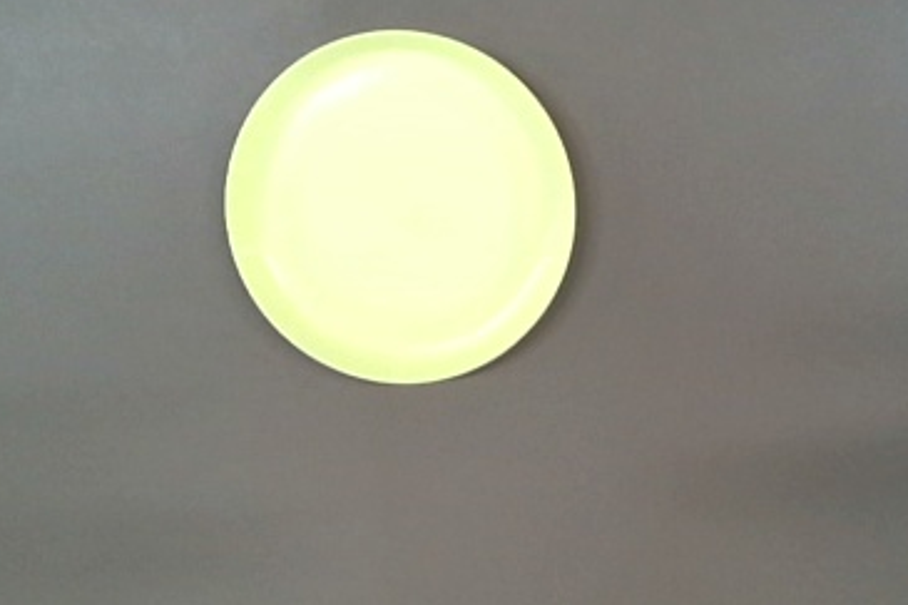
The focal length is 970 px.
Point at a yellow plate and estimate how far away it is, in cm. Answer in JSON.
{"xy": [399, 185], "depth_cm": 51.6}
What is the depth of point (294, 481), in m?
0.561
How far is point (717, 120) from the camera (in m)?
0.510
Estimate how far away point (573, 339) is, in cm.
53.7
